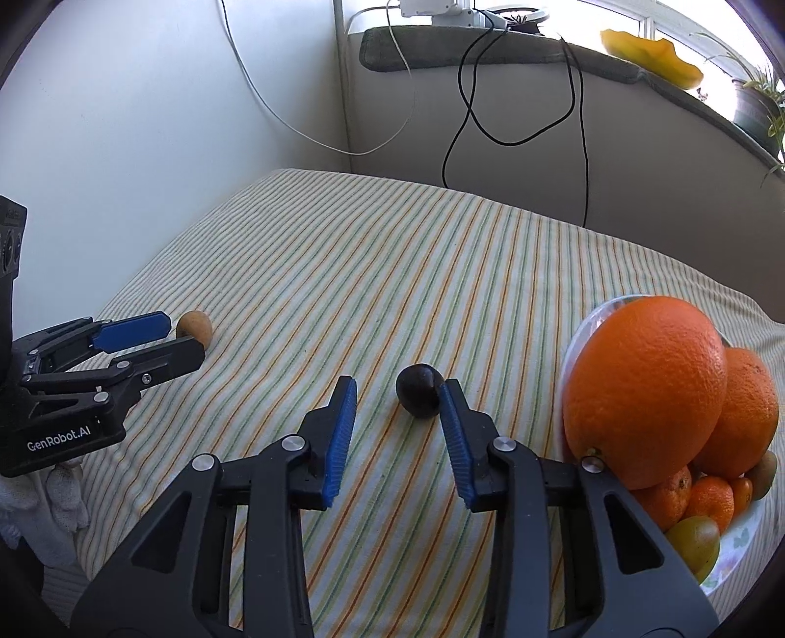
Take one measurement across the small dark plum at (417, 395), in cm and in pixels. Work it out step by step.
Actual size ≈ 2.4 cm
Opposite edges: (414, 416), (422, 363)
Apparent size = sqrt((422 - 414)^2 + (416 - 363)^2) = 54 px
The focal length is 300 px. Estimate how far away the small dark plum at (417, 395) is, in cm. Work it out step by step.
Distance from the camera = focal length * actual size / apparent size = 300 * 2.4 / 54 = 13.3 cm
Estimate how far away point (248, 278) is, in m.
0.210
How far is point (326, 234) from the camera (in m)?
0.239
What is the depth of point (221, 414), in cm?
13.6
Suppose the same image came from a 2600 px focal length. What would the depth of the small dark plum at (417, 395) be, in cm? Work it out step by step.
Distance from the camera = focal length * actual size / apparent size = 2600 * 2.4 / 54 = 115.6 cm
